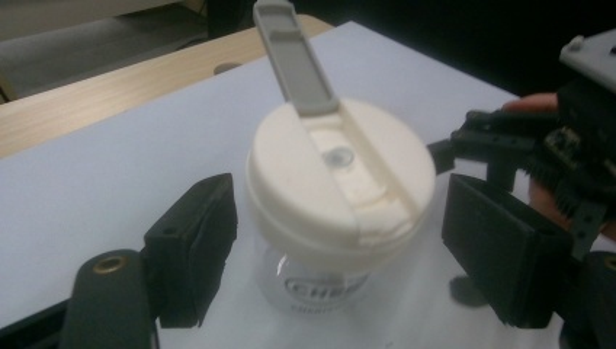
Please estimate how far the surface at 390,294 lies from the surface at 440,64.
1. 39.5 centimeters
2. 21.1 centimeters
1.
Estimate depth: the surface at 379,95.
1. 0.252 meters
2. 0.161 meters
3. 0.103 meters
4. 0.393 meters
4.
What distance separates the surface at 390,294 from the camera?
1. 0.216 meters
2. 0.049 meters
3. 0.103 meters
1.
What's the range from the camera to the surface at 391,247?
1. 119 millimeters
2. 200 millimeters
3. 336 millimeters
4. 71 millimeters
1.
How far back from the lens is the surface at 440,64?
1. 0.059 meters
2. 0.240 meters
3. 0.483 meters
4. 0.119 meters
3.
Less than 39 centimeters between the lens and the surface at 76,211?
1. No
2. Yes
2.
